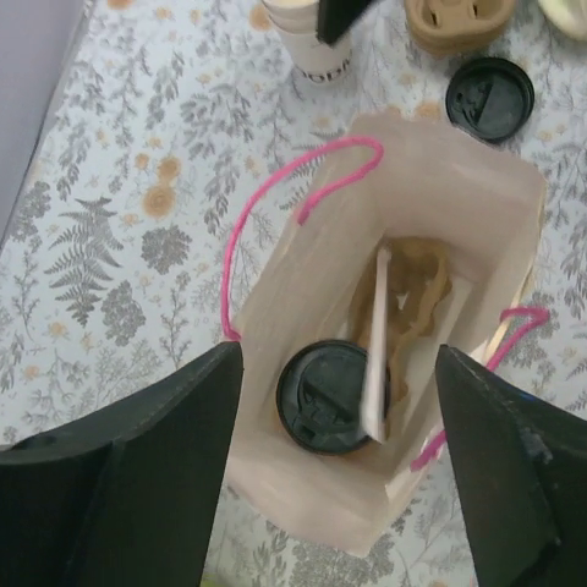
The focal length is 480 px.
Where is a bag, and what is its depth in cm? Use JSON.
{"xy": [432, 182], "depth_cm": 31.1}
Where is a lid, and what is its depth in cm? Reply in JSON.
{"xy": [489, 100], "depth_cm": 51.8}
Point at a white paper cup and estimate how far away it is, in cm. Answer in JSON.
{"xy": [323, 64], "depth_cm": 50.9}
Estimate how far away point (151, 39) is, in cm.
60.3
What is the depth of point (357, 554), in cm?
22.7
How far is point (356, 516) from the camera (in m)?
0.26
